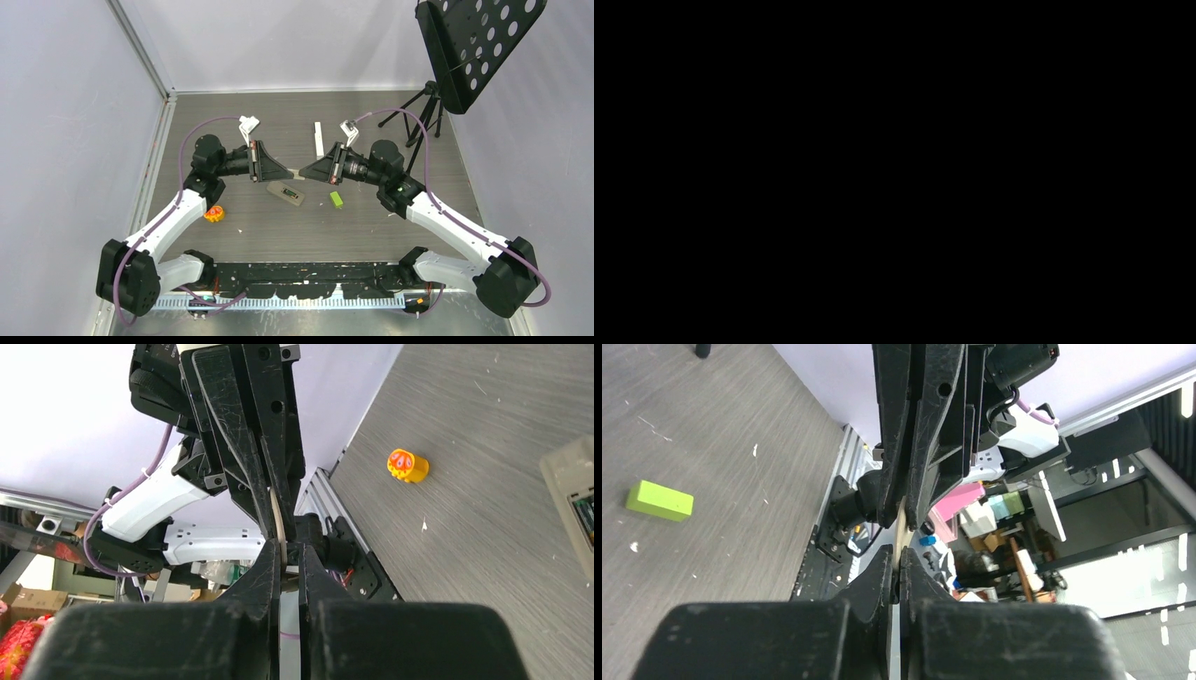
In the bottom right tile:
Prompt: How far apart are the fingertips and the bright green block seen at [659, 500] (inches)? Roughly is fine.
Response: 12

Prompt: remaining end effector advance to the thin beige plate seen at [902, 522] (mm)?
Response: 12

